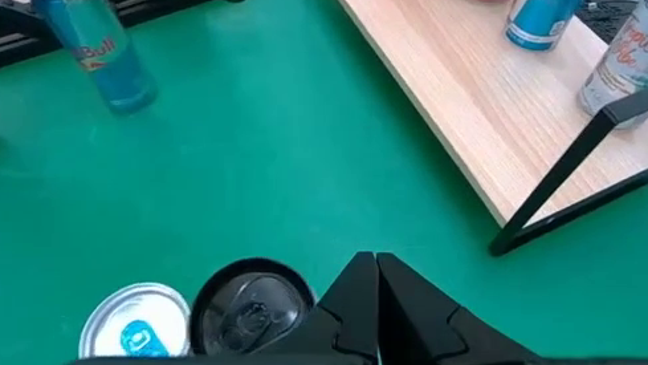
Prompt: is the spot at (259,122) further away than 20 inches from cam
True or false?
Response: False.

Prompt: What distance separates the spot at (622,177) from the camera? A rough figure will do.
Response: 13 inches.

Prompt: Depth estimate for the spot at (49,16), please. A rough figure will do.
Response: 14 inches.

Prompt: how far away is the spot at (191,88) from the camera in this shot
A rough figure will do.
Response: 18 inches.

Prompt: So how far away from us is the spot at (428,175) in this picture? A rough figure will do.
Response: 16 inches.

